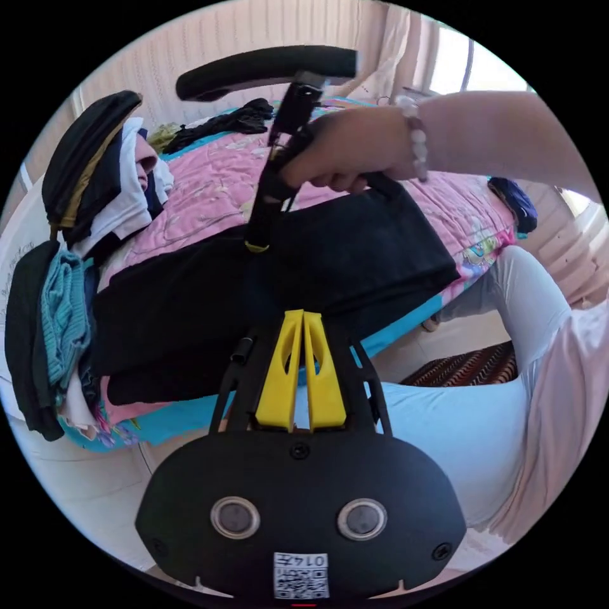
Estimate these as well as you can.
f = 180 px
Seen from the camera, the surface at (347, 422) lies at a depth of 2.4in.
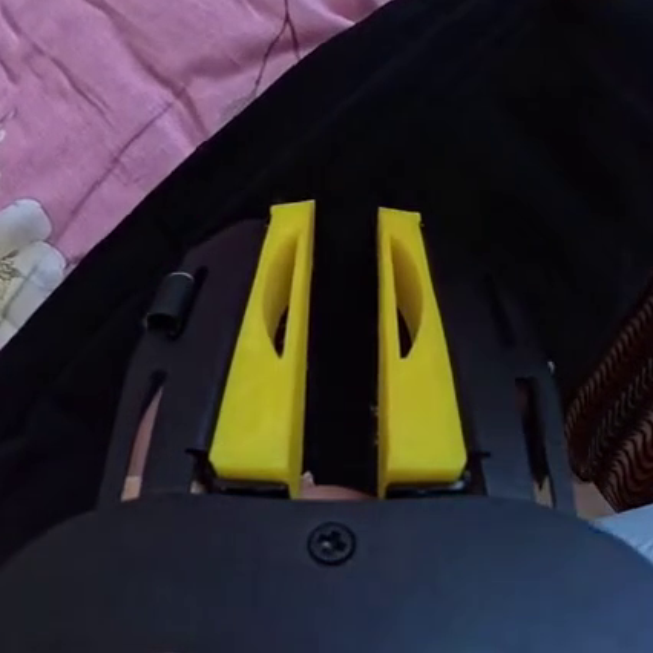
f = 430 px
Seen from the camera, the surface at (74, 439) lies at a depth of 7.3in.
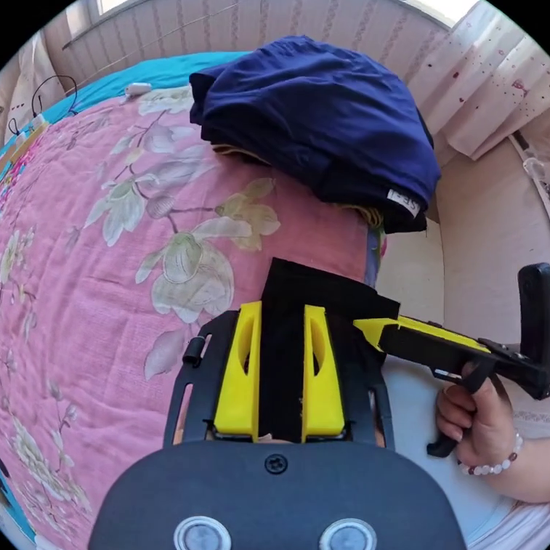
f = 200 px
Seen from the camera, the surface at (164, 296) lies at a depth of 6.8in.
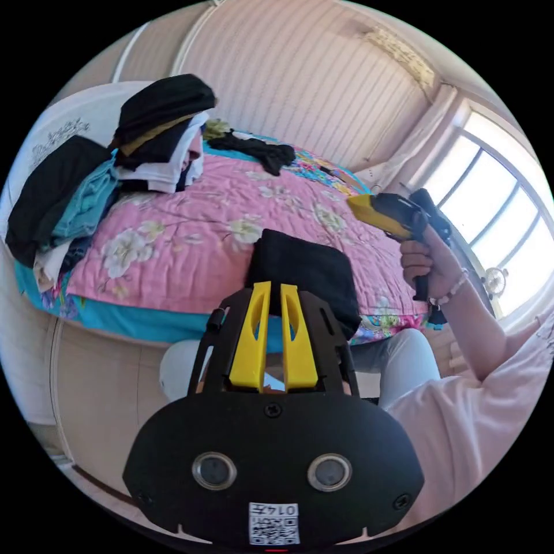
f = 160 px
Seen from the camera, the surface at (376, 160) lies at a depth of 59.0in.
